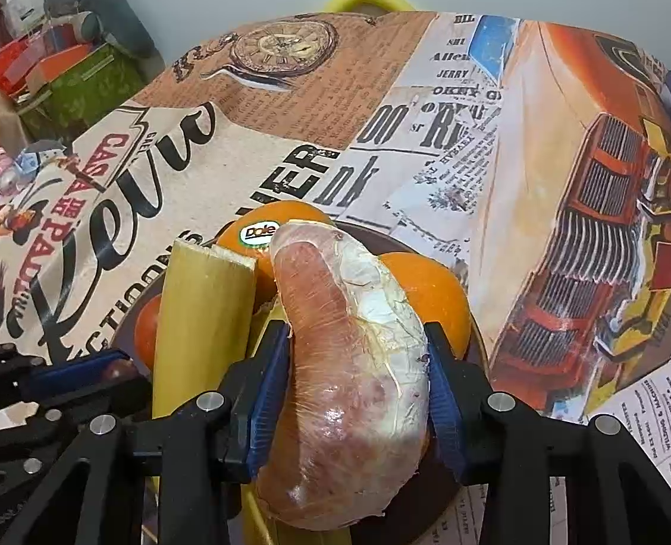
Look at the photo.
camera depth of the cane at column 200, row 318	119 mm
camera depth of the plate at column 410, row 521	116 mm
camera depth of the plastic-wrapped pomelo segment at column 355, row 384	97 mm
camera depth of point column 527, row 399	146 mm
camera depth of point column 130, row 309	194 mm
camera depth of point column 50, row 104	957 mm
